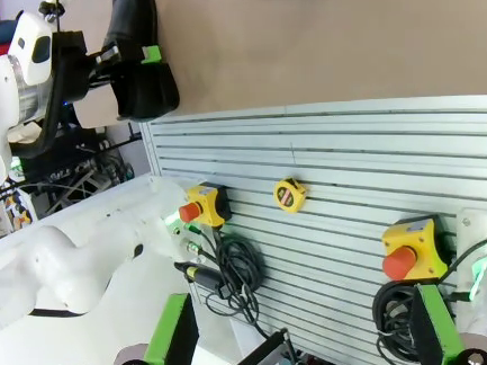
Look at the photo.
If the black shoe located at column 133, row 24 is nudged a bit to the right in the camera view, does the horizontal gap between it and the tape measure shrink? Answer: Yes
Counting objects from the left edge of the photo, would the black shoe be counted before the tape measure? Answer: Yes
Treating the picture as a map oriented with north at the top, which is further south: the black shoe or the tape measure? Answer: The tape measure
